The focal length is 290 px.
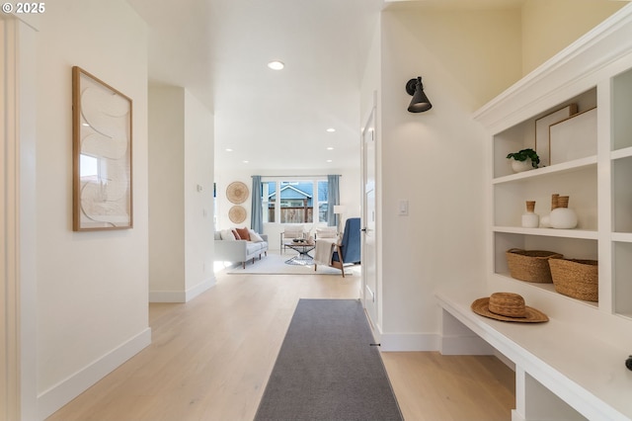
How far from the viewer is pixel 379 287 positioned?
236 cm

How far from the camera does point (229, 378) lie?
1861 millimetres

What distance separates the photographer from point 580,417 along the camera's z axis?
131cm

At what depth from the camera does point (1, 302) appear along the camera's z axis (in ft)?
4.52

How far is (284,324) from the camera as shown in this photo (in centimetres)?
283

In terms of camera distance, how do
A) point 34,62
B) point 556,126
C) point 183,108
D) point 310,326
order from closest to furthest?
point 34,62, point 556,126, point 310,326, point 183,108

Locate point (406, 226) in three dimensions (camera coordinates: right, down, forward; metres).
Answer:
(0.70, 0.13, 2.24)

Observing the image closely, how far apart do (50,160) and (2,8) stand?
69 cm

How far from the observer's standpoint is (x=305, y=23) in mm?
2312

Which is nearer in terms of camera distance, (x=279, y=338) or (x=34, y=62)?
(x=34, y=62)

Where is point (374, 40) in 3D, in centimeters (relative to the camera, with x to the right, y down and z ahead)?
(50, -144, 247)

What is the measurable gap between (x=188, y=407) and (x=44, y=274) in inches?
40.6

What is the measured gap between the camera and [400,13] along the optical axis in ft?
7.36

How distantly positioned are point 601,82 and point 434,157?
1.01 metres

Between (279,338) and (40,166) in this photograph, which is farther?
(279,338)

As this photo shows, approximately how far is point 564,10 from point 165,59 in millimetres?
3237

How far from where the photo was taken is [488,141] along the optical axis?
7.25ft

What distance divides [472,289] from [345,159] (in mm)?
5923

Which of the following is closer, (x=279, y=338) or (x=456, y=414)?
(x=456, y=414)

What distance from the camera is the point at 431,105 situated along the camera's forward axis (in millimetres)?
2158

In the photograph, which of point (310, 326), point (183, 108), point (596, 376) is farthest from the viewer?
point (183, 108)

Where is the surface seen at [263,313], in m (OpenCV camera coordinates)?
(-0.57, 1.12, 3.16)

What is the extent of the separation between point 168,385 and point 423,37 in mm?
3023
